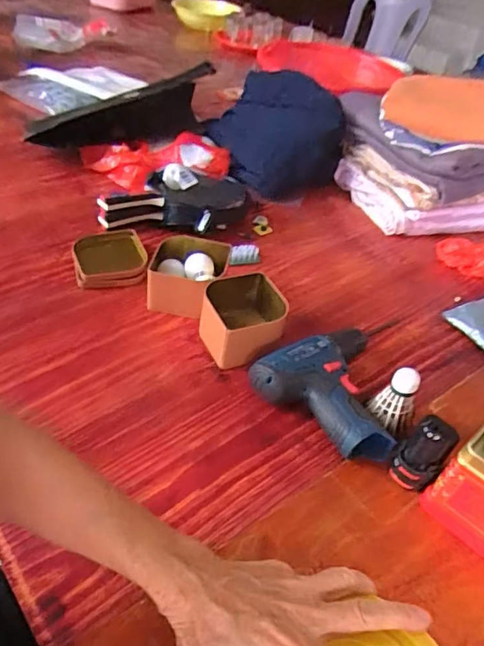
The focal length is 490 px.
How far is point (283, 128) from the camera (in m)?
0.87
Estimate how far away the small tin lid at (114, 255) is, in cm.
71.4
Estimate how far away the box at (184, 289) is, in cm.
67.4
